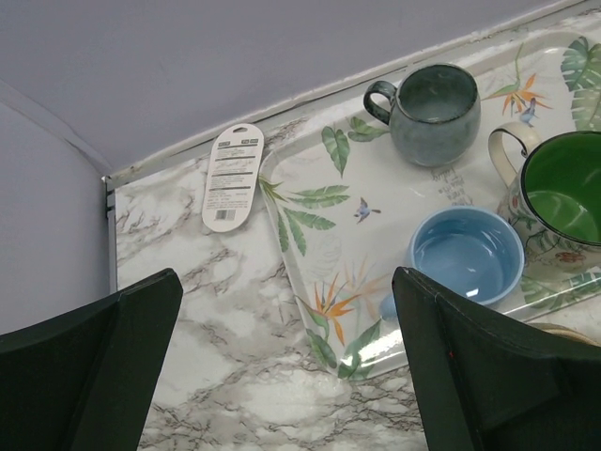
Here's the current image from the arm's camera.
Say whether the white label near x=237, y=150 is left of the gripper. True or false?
True.
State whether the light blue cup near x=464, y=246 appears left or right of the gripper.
Going by the photo, right.
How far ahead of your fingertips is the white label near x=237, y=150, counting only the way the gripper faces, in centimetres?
33.2 centimetres ahead.
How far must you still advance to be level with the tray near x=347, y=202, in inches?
9.2 inches ahead.
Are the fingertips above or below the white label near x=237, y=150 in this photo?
In the photo, the fingertips are below the white label near x=237, y=150.
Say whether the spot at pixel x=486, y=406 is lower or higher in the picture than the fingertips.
In the picture, the spot at pixel x=486, y=406 appears lower than the fingertips.
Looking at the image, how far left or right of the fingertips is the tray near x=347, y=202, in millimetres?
It's 63 millimetres to the right.
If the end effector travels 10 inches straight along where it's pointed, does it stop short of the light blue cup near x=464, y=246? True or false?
False.
